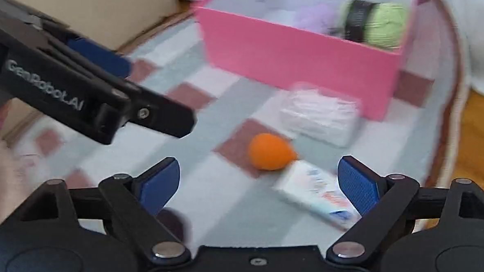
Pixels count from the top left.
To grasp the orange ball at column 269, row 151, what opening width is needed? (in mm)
44 mm.

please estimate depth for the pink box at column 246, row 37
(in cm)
39.1 cm.

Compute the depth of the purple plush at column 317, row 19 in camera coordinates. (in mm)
481 mm.

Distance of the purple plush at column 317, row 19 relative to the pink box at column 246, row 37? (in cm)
15.1 cm.

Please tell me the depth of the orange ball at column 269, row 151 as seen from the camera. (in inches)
12.4 in.

